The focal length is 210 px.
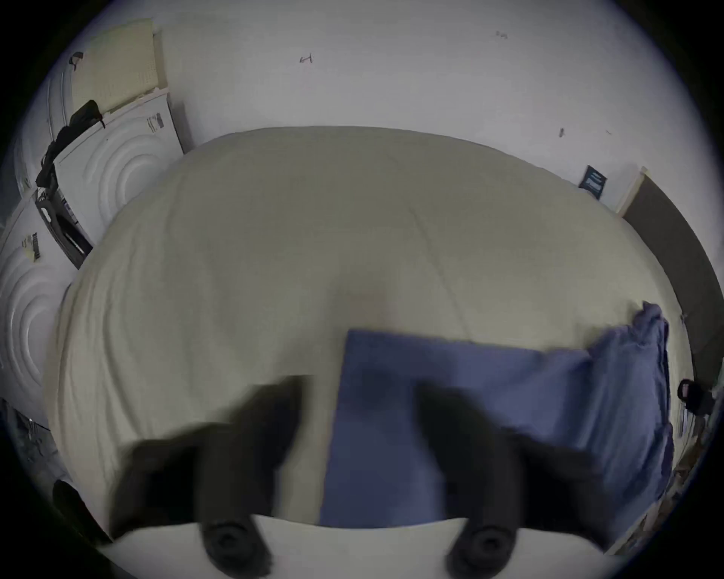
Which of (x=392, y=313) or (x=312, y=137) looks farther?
(x=312, y=137)

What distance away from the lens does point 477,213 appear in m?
0.261

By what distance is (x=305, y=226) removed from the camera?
230 millimetres

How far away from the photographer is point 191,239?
0.730ft

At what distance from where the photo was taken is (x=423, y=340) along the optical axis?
155 millimetres

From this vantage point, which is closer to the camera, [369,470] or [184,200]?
[369,470]

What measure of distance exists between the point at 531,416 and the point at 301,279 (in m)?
0.229

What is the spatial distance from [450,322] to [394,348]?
5.3 centimetres

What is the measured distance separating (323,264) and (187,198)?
1.146 feet

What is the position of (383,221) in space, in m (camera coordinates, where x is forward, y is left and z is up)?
(0.238, -0.024, 0.080)

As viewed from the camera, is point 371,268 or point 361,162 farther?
point 361,162

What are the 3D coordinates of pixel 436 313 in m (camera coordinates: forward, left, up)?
(0.169, -0.061, -0.019)

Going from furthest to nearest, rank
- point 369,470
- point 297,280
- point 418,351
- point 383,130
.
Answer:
point 383,130, point 297,280, point 418,351, point 369,470

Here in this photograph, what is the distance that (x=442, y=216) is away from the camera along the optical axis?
249 mm

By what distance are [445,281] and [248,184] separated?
1.122ft

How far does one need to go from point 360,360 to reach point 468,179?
37.2cm

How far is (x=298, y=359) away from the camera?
0.479 feet

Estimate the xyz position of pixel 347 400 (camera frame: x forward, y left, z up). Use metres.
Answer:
(0.130, 0.010, -0.073)

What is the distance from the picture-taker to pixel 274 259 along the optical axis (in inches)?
7.90

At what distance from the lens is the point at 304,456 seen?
0.108 m

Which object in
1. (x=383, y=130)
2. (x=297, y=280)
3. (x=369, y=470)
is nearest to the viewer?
(x=369, y=470)

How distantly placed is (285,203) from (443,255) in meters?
0.210

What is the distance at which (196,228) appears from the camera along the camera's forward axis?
236 mm
